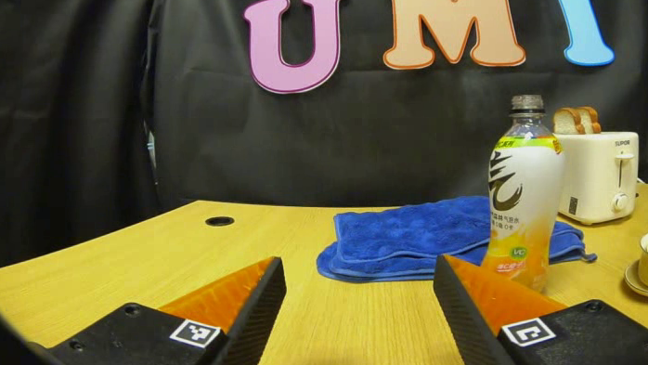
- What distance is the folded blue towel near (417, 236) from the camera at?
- Around 0.374 m
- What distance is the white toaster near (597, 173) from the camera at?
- Around 0.320 m
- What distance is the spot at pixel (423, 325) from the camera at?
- Around 0.218 m
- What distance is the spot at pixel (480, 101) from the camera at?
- Around 0.625 m
